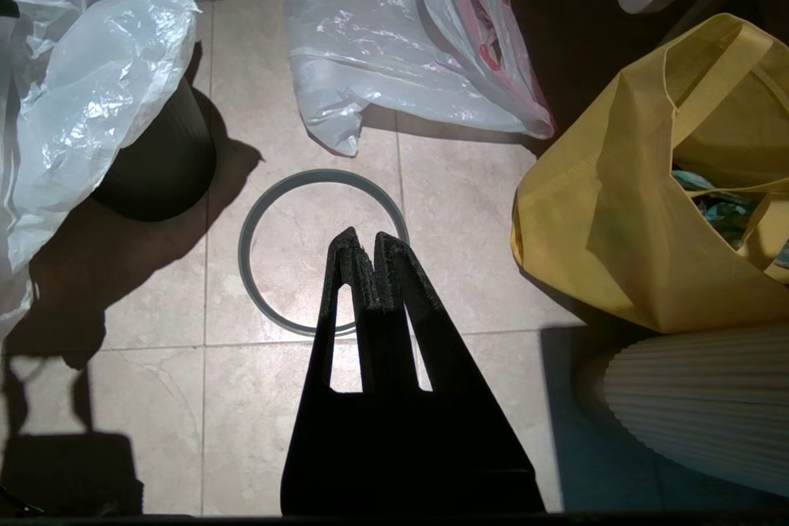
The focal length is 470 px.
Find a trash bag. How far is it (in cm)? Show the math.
Position in the image: (419, 57)
Endpoints: (293, 80), (528, 58)
Apparent size = √((528 − 293)² + (80 − 58)²) = 236 px
True size ≈ 34.5 cm
Depth = focal length × true size / apparent size = 470 × 34.5 / 236 = 68.7 cm
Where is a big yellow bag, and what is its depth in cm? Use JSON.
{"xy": [617, 242], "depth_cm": 52.6}
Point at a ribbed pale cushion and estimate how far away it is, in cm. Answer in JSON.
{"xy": [702, 389], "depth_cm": 39.8}
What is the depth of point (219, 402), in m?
0.65
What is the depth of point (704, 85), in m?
0.41
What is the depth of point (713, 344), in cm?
41.6
